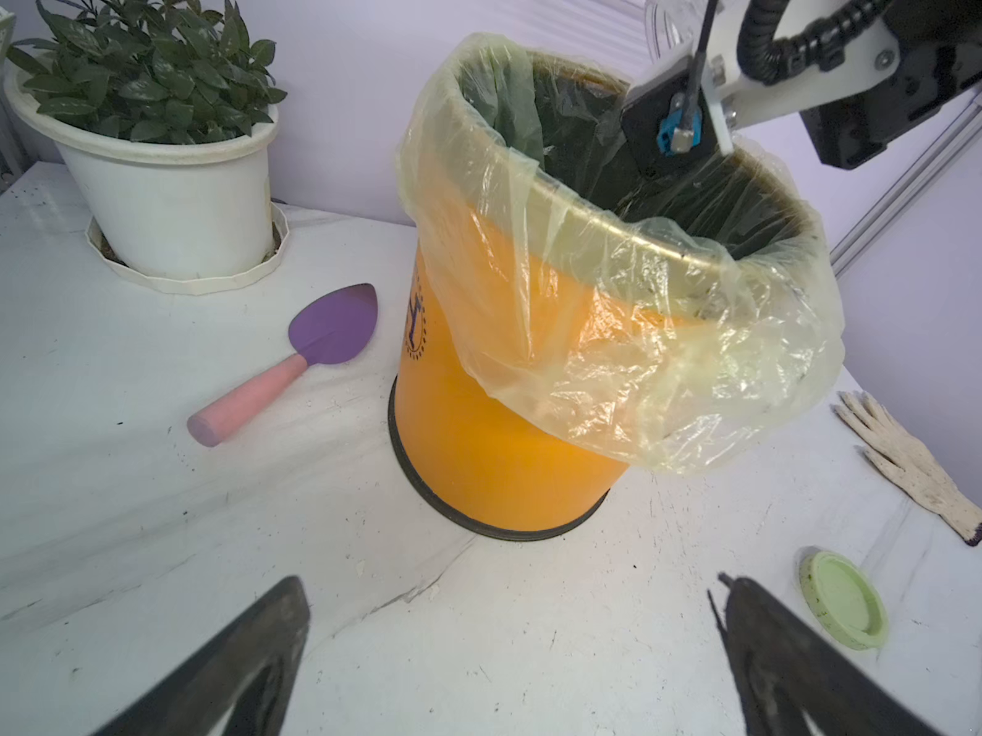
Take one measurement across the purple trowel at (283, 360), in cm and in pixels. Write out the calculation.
Real span ≈ 19.6 cm
Opposite edges: (187, 422), (376, 301)
Apparent span = √((376 − 187)² + (422 − 301)²) = 224 px
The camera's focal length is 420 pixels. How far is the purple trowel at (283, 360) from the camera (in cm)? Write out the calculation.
Distance = focal length × real span ÷ apparent span = 420 × 19.6 ÷ 224 = 36.8 cm
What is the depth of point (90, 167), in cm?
30.0
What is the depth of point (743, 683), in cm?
9.0
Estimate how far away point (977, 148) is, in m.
0.612
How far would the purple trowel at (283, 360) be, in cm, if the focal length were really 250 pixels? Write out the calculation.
Distance = focal length × real span ÷ apparent span = 250 × 19.6 ÷ 224 = 21.9 cm
